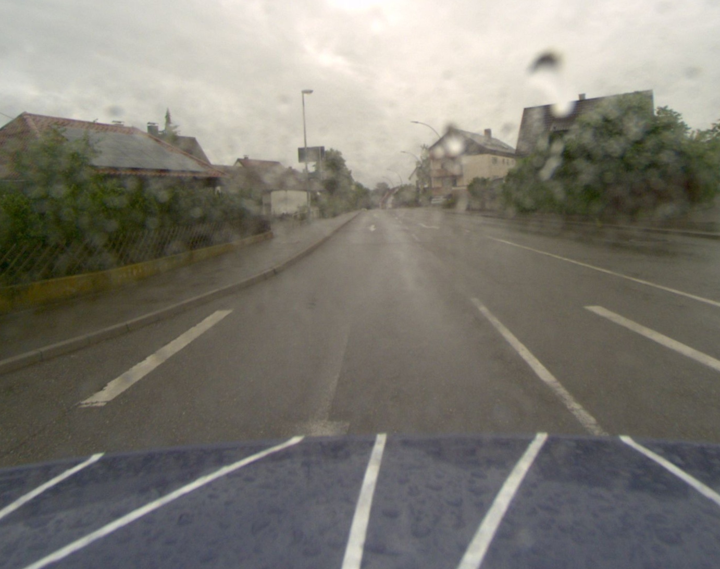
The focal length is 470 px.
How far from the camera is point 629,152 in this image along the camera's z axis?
19.1 meters

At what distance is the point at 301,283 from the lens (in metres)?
9.59

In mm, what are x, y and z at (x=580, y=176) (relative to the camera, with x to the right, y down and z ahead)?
(10685, -5139, 21744)

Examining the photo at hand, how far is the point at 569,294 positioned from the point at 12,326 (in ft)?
26.4

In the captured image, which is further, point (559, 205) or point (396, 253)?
point (559, 205)

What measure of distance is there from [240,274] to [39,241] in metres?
3.58

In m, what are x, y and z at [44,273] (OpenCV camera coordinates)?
(-4.69, -0.22, 7.43)

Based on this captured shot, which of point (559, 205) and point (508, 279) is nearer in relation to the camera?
point (508, 279)

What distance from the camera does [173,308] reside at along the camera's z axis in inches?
295

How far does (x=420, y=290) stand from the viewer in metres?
8.19

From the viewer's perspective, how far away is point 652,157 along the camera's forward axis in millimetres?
18378

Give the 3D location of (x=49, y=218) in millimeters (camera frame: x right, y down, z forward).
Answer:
(-4870, -1087, 7687)

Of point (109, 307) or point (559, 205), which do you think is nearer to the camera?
point (109, 307)

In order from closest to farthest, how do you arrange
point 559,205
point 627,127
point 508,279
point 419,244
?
point 508,279, point 419,244, point 627,127, point 559,205

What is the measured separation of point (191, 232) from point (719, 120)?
142 ft

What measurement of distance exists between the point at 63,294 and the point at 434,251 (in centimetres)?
887

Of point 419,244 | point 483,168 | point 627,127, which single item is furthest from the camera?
point 483,168

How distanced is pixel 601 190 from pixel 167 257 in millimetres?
19095

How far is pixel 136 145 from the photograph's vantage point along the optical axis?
19288 millimetres

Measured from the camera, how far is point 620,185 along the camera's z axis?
20314mm

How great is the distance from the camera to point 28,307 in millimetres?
7209

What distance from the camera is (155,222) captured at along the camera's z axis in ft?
33.1

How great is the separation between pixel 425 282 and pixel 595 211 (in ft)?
54.5
